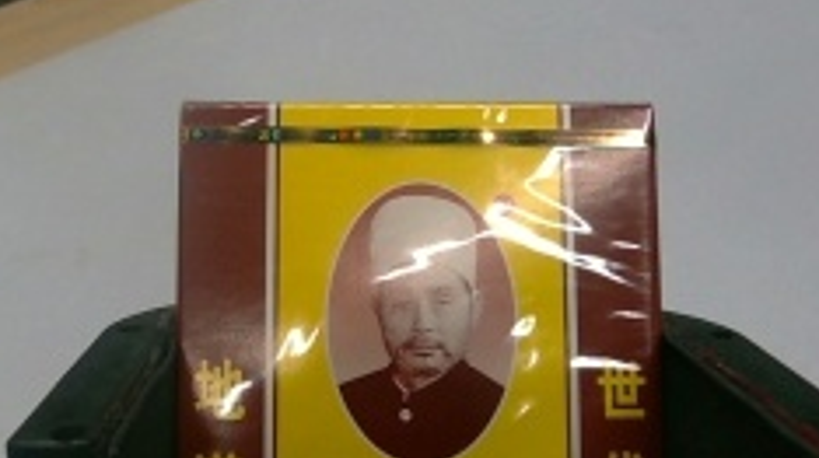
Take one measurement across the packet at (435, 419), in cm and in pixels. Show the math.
True size ≈ 5.5 cm
Opposite edges: (180, 419), (659, 419)
Size in the image = 659 - 180 = 479 px
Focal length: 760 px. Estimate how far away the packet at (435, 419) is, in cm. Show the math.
Distance = focal length · true size / size in the image = 760 · 5.5 / 479 = 8.7 cm
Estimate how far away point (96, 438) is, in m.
0.067
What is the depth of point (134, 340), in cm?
8.7
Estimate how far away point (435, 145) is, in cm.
9.0
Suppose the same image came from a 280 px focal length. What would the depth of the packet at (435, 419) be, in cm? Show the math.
Distance = focal length · true size / size in the image = 280 · 5.5 / 479 = 3.2 cm
